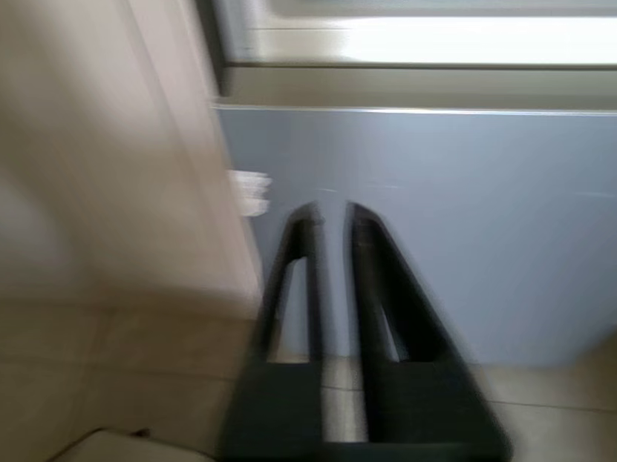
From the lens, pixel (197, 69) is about 54.7 centimeters away.
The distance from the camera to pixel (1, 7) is 48.5 centimeters.
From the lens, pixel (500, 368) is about 111.6 centimeters away.
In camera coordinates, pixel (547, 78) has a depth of 47.6 centimeters.
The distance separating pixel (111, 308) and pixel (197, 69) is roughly 87.6 centimeters.
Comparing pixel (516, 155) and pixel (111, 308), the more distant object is pixel (111, 308).
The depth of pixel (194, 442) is 105.8 centimeters.
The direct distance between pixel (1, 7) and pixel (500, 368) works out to 113.7 centimeters.
